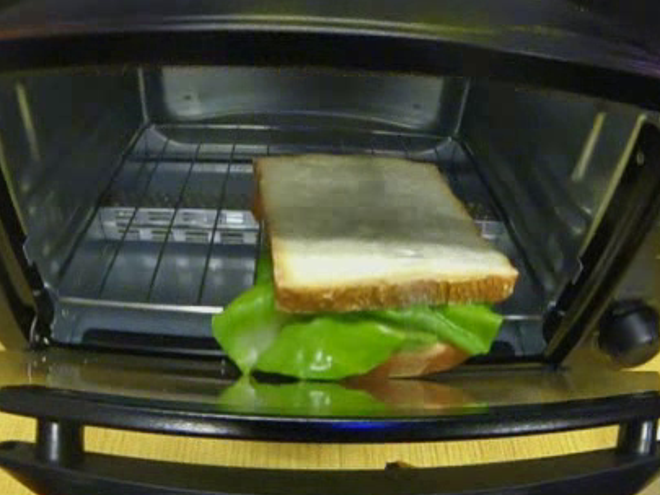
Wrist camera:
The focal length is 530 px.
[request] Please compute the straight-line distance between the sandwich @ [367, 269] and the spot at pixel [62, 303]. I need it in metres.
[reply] Estimated: 0.152 metres.
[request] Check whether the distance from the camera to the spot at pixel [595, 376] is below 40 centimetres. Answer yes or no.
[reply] yes
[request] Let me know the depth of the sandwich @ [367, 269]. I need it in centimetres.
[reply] Somewhere near 20.0 centimetres.
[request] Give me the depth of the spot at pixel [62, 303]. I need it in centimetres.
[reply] The depth is 23.4 centimetres.
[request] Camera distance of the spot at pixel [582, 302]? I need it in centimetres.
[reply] 20.5 centimetres or so.
